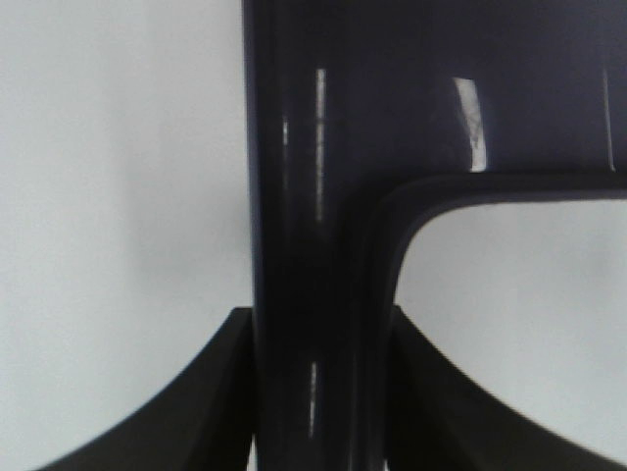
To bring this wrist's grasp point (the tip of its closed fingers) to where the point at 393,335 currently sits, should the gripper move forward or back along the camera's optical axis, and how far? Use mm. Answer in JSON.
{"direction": "back", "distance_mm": 21}

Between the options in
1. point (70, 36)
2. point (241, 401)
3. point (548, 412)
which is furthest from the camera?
point (548, 412)

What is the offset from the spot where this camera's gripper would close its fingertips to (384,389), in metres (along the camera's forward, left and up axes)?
(-0.015, -0.016, -0.006)

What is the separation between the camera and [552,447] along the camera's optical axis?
6.3cm

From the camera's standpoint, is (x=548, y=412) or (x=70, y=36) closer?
(x=70, y=36)

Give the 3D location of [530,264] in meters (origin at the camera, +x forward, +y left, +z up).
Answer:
(0.184, -0.083, -0.019)

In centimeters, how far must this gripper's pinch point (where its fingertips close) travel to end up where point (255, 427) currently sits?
2.3

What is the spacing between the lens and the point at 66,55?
6.55 inches

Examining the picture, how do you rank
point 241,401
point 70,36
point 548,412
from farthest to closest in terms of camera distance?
1. point 548,412
2. point 70,36
3. point 241,401

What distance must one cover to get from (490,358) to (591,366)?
0.040 metres

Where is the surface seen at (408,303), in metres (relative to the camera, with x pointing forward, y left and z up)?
(0.188, -0.037, -0.035)

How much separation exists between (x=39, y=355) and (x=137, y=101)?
0.357ft

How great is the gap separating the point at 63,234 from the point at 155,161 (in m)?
0.045

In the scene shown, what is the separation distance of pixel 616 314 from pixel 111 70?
0.681 feet

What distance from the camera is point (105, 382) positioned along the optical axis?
0.196 m

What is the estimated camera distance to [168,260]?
0.603 feet

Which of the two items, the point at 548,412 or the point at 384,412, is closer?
the point at 384,412

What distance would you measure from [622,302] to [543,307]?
30mm

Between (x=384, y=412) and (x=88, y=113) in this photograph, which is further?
(x=88, y=113)

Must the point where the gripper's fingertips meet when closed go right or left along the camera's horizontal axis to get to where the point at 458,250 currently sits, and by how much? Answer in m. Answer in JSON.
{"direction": "right", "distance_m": 0.055}

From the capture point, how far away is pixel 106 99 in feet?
0.557

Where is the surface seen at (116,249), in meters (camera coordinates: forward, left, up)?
(0.183, 0.073, -0.013)

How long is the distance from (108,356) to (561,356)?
179mm

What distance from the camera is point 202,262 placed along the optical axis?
0.603ft

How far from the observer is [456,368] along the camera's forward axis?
88 millimetres

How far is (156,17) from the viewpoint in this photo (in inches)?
6.43

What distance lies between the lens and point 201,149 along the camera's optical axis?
17.4cm
